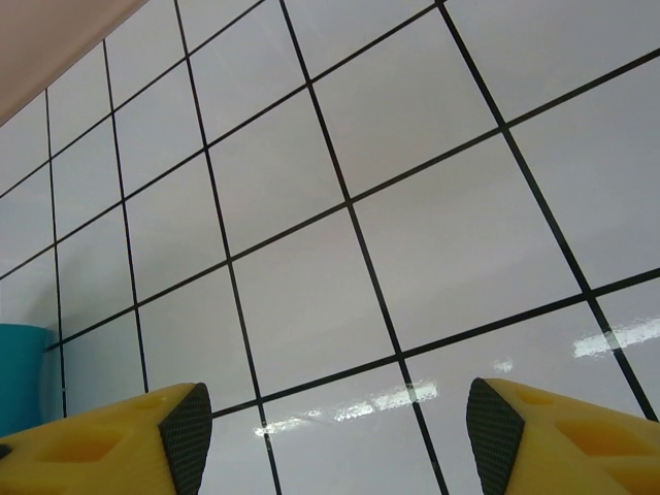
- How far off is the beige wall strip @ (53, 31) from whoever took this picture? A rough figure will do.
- 0.44 m
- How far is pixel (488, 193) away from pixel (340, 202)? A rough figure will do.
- 0.09 m
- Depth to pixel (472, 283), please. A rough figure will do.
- 0.22 m
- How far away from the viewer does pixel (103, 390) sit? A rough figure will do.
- 0.33 m
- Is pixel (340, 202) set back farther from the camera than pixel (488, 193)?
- Yes
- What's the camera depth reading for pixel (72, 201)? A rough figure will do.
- 0.40 m
